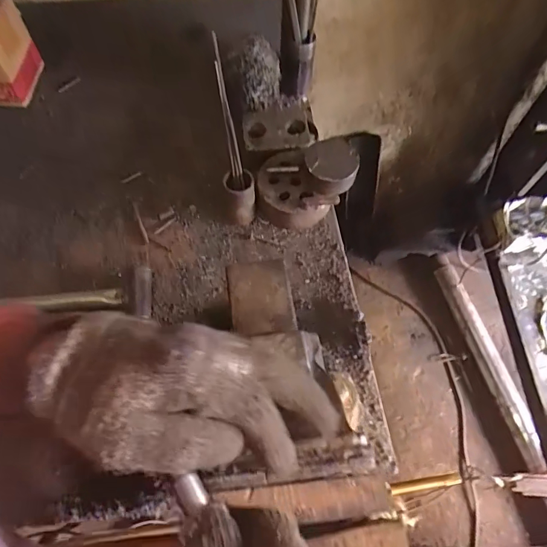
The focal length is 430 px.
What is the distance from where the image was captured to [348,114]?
3.854 ft

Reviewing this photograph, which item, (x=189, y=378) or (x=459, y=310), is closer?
(x=189, y=378)

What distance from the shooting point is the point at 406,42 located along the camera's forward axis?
40.49 inches

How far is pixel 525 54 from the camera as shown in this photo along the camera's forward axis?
3.340ft

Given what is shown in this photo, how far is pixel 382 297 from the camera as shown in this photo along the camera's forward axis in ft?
4.708

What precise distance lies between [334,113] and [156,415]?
1.074 metres

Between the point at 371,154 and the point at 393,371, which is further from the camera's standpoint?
the point at 393,371

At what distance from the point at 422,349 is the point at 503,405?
0.271m

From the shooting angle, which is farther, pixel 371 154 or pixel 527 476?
pixel 371 154

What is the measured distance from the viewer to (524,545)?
44.47 inches

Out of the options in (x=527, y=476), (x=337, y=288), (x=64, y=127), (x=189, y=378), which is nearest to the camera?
(x=189, y=378)

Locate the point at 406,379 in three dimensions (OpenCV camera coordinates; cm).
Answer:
(41.0, 32.7, 131.8)

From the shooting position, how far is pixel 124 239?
0.591 metres

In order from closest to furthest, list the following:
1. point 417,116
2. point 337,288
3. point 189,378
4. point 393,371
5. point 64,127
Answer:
point 189,378 → point 337,288 → point 64,127 → point 417,116 → point 393,371

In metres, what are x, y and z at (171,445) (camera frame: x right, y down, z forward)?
(-0.054, 0.091, 0.226)

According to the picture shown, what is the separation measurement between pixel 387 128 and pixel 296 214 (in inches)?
28.89

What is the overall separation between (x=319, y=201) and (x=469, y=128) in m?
0.912

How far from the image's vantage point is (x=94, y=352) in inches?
9.44

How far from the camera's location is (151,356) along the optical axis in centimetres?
23.4

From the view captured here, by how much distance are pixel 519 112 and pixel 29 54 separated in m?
1.186

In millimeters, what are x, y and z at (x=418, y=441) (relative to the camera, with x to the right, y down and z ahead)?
(421, 490, 1243)

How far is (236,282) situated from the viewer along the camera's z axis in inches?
17.01

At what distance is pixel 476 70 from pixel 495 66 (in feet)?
0.143
